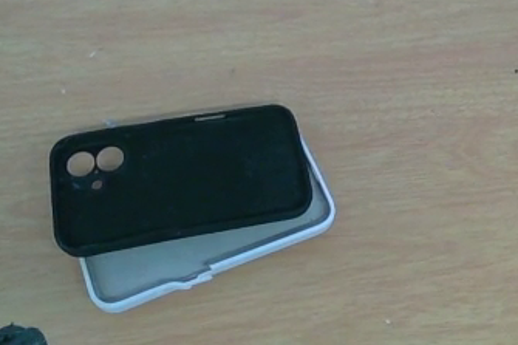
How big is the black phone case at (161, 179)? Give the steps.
Physical size ≈ 15.1 cm
Endpoints: (52, 200), (303, 154)
Size in pixels = sqrt((303 - 52)^2 + (200 - 154)^2) = 255 px
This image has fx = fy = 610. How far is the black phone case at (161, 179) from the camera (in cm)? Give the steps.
Distance = focal length * physical size / size in pixels = 610 * 15.1 / 255 = 36.1 cm
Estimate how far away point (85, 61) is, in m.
0.43
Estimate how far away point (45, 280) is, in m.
0.35
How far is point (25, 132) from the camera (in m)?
0.40
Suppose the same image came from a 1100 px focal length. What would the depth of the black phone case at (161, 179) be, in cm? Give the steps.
Distance = focal length * physical size / size in pixels = 1100 * 15.1 / 255 = 65.1 cm
